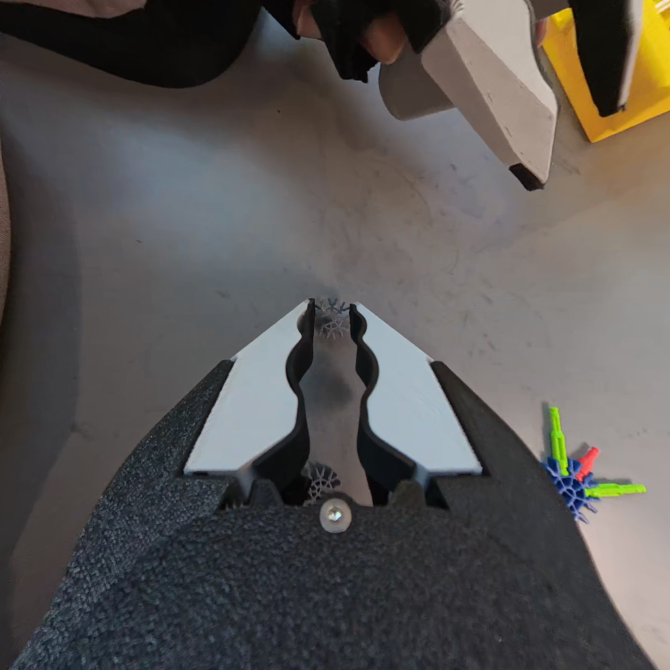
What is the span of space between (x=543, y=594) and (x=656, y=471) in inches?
8.16

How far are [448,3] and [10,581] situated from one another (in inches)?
11.72

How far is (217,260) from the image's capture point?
0.528 ft

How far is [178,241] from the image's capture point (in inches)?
6.31

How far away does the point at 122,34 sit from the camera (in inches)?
5.93

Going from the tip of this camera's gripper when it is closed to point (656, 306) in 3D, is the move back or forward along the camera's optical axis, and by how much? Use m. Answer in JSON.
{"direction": "forward", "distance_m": 0.022}

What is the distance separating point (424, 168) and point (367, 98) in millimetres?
55

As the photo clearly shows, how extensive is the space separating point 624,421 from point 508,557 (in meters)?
0.190

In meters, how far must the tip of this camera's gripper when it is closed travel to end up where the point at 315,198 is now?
0.069

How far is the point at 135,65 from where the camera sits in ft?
0.517

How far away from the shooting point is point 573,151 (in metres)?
0.178

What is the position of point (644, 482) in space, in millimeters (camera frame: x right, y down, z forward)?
(183, 87, 167)

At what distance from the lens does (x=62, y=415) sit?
0.150 meters

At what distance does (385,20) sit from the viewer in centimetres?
8.9

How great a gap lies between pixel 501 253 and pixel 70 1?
257mm

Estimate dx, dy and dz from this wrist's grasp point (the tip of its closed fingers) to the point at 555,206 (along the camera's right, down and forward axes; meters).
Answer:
(0.137, -0.065, 0.022)

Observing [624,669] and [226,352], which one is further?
[226,352]

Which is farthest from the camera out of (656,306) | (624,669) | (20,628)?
(656,306)

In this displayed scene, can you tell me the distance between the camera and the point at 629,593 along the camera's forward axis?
162mm

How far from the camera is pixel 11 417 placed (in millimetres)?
149

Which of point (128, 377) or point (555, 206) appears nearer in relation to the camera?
point (128, 377)

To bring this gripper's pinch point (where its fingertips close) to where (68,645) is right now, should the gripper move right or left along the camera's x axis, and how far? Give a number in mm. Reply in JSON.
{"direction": "left", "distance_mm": 38}

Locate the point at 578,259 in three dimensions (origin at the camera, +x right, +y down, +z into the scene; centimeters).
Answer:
(15.0, -4.6, 17.3)

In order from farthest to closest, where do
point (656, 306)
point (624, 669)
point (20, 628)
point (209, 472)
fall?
1. point (656, 306)
2. point (20, 628)
3. point (209, 472)
4. point (624, 669)

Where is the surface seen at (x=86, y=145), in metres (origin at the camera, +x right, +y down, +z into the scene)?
(-0.142, -0.108, 0.160)

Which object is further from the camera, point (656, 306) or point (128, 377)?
point (656, 306)

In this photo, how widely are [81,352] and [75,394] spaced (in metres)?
0.023
